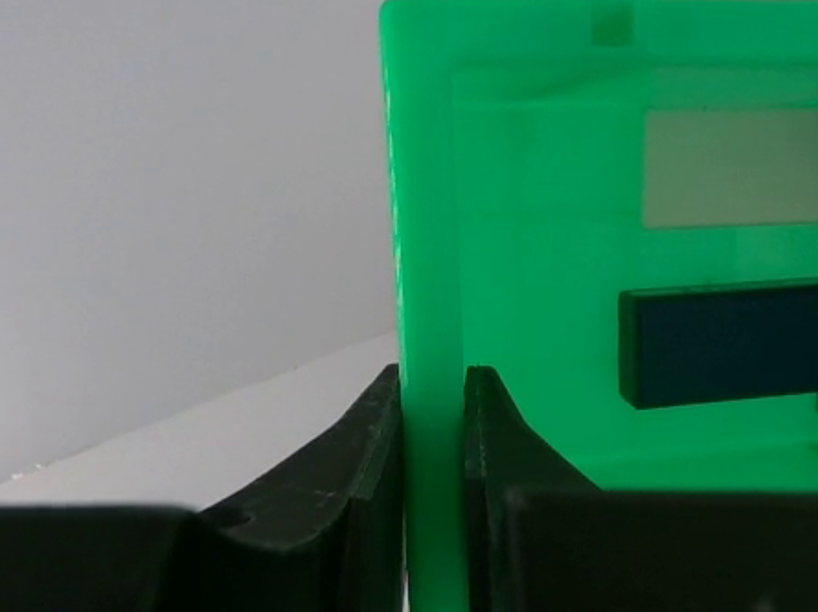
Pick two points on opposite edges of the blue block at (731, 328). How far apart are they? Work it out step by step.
True size ≈ 3.1 cm
Edges: (729, 287), (737, 398)
Apparent size = √((737 - 729)² + (398 - 287)²) = 111 px
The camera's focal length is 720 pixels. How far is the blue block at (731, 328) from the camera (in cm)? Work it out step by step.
Depth = focal length · true size / apparent size = 720 · 3.1 / 111 = 20.1 cm
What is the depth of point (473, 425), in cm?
10.4
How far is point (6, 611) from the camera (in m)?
0.031
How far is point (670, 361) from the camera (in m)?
0.195
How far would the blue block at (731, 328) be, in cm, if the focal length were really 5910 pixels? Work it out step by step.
Depth = focal length · true size / apparent size = 5910 · 3.1 / 111 = 165.1 cm
